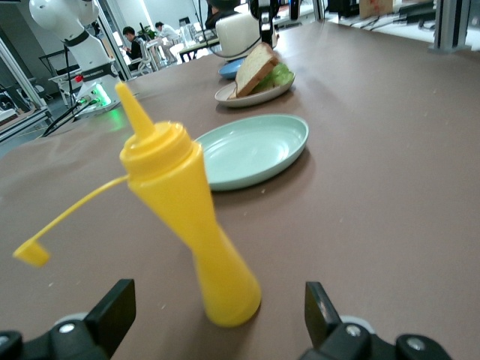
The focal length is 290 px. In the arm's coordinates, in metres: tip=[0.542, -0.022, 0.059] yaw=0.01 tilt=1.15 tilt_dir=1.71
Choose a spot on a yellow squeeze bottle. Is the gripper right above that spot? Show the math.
Yellow squeeze bottle: pixel (187, 217)
Where the gripper would land: (222, 287)
Offset right in the picture: about 0.005 m, ignoring height (the point only appears left of the landing spot because of the viewpoint)
Offset up in the picture: about -0.009 m, ignoring height (the point only appears above the landing spot because of the viewpoint)
Picture right, in the arm's axes = (cos(yaw), sin(yaw)) = (cos(0.01), sin(0.01)) = (1.000, 0.010)
Picture up, in the arm's axes = (-sin(yaw), cos(yaw)) = (-0.010, 1.000)
Move = offset right * picture right + offset up * picture up = 0.005 * (1.000, 0.010) + (-0.009) * (-0.010, 1.000) = (0.005, -0.009) m
Goal = tip + move = (0.542, -0.022) + (0.005, -0.009) = (0.547, -0.031) m
Length of the move = sqrt(0.005^2 + (-0.009)^2) = 0.010 m
Lined up (within 0.02 m)? 0.010 < 0.02, so yes
